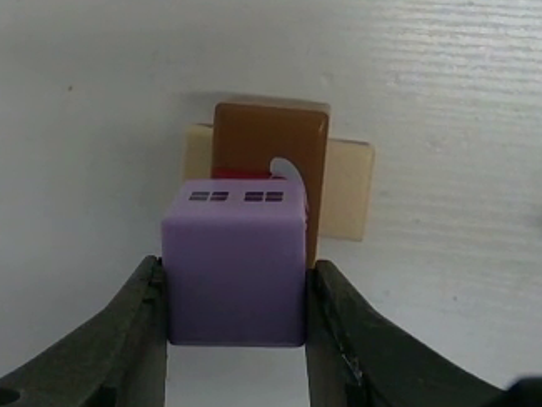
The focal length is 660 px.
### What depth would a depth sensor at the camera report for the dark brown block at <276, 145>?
171 mm.

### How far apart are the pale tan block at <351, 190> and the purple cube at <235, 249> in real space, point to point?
74 mm.

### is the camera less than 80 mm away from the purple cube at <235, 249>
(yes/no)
No.

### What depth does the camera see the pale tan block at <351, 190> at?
201 mm.

